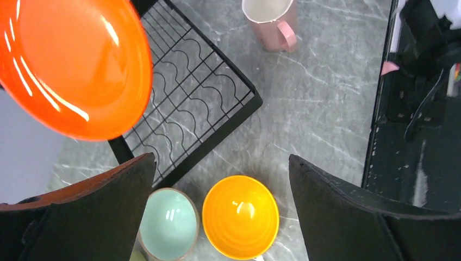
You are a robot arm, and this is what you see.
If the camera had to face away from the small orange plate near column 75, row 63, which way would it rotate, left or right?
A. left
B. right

B

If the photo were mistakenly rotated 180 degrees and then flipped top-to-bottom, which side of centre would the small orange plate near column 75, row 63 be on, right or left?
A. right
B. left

A

